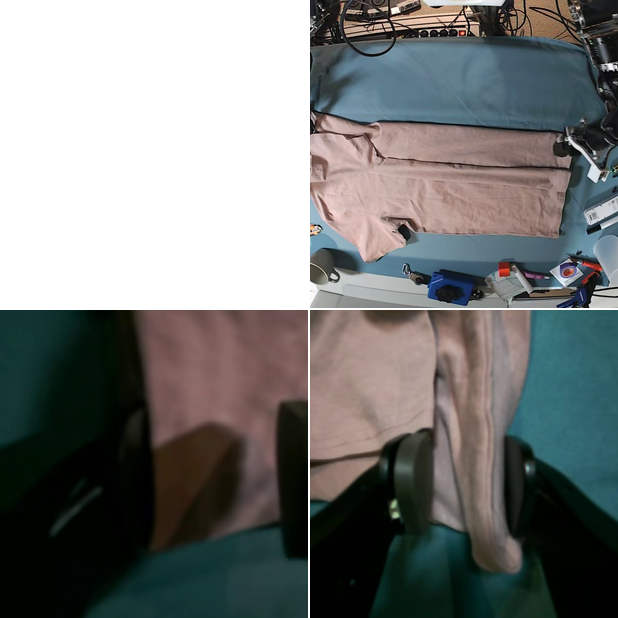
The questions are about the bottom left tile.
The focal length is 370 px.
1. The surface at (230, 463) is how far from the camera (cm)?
12.4 centimeters
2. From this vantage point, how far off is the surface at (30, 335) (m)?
0.110 meters
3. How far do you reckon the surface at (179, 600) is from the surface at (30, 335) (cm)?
9.4 centimeters
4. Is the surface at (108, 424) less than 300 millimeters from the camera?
yes
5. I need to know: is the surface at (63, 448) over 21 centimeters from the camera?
no
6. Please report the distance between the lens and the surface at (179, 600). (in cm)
12.7 centimeters
